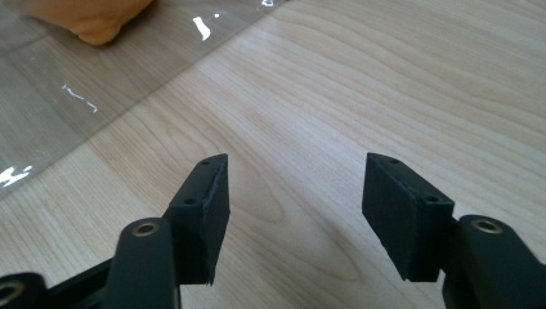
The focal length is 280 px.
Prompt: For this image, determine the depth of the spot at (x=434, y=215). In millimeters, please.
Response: 66

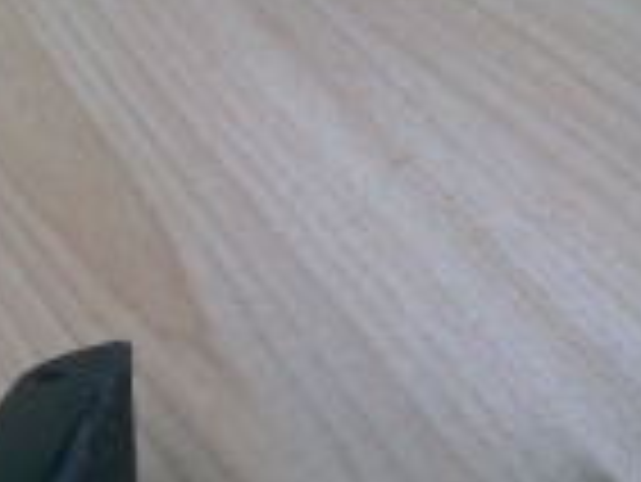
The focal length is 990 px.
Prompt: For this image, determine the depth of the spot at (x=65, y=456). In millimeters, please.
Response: 71

